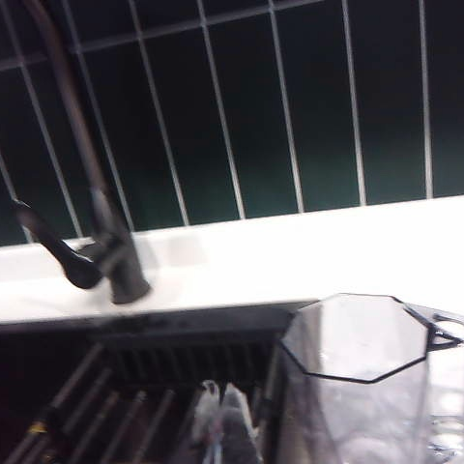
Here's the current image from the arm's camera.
To back away from the lever handle, should the gripper move toward the left or right side of the image?
right
Suppose the faucet gets nudged to the right in the picture; would it end up more centred?
yes
Is the horizontal gap from the lever handle to the left edge bigger than half the image width?
no
Would the NumPy slice img[:, img.shape[1] // 2:] include the faucet?
no
